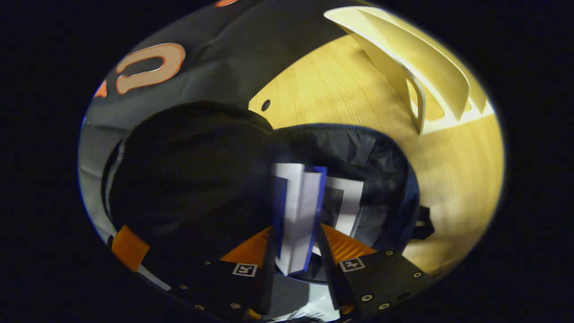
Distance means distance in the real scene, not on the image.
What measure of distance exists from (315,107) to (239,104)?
1.086ft

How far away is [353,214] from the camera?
0.183 meters

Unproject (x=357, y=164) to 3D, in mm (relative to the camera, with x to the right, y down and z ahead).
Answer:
(114, -1, 214)

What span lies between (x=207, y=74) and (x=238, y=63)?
0.115 meters

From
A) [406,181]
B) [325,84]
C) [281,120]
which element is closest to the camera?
[406,181]

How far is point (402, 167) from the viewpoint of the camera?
16.3 cm

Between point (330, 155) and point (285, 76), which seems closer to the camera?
point (330, 155)

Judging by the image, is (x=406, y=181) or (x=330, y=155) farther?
(x=330, y=155)

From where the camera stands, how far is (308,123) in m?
0.321

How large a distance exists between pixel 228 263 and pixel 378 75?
37.9cm

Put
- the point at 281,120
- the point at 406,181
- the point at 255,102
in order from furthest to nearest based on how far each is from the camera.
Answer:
the point at 255,102 > the point at 281,120 > the point at 406,181

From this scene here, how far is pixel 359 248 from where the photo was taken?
8.3 centimetres

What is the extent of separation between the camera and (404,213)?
0.481 ft

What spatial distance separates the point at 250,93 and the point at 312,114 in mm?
304

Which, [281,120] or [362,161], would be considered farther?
[281,120]

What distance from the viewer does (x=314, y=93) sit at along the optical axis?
316 mm

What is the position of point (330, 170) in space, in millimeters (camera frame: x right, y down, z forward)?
(74, 11, 240)

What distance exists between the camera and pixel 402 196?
0.156 meters

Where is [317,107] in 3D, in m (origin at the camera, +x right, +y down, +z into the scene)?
(0.070, -0.151, 0.306)

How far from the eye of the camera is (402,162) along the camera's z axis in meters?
0.163

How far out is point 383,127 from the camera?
19.5 centimetres

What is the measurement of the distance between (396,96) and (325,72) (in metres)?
0.205

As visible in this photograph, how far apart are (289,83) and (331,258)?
48.8 centimetres
